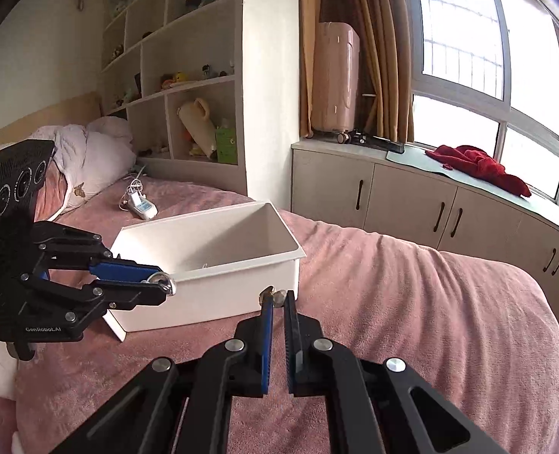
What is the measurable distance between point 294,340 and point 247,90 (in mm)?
708

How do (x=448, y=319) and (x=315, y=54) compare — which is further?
(x=315, y=54)

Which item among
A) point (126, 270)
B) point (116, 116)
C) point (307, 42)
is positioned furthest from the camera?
point (116, 116)

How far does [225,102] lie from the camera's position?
729 mm

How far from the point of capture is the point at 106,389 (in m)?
0.183

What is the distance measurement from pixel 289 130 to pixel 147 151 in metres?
0.743

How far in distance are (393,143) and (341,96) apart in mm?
360

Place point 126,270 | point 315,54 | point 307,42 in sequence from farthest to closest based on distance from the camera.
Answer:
point 315,54 > point 307,42 > point 126,270

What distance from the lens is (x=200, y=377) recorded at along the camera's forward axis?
60 mm

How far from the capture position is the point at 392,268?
0.385 m

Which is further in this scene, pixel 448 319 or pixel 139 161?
pixel 139 161

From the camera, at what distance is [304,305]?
0.328 meters

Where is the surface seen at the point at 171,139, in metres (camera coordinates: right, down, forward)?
(-0.438, -0.359, 0.836)

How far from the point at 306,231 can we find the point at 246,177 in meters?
0.328

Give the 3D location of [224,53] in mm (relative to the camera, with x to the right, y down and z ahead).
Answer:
(-206, -654, 688)

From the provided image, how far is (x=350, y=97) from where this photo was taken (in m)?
0.969

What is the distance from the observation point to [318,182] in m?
1.003

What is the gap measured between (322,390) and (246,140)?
710 millimetres

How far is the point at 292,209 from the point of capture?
1.133m

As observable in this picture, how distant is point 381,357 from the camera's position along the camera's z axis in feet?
0.776

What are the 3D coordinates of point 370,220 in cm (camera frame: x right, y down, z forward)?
(39.1, -3.1, 95.9)

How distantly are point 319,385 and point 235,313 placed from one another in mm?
275

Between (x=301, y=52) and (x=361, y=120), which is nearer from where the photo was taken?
(x=301, y=52)
